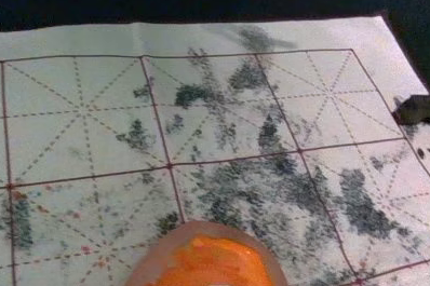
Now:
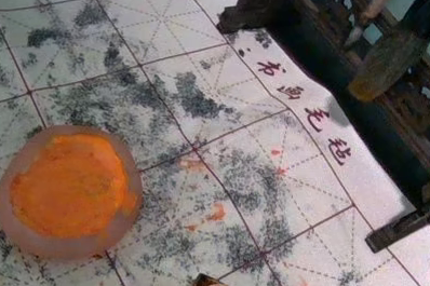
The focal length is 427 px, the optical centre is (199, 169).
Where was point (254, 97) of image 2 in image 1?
out of view
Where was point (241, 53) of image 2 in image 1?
[420, 154]
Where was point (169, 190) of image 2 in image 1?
out of view
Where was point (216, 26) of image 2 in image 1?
[392, 113]
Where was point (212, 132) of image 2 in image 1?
[382, 260]
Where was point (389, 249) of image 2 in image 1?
out of view
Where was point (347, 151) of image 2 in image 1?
out of view
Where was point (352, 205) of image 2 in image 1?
out of view
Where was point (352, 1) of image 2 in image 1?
out of view
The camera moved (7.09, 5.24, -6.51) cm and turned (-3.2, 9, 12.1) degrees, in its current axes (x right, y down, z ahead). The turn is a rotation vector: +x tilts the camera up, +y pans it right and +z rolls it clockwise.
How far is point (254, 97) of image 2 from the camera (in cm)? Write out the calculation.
In image 1: out of view, so can't triangulate
Estimated depth ≈ 39.0 cm
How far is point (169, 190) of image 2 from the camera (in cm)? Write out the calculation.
In image 1: out of view, so can't triangulate
Estimated depth ≈ 32.2 cm
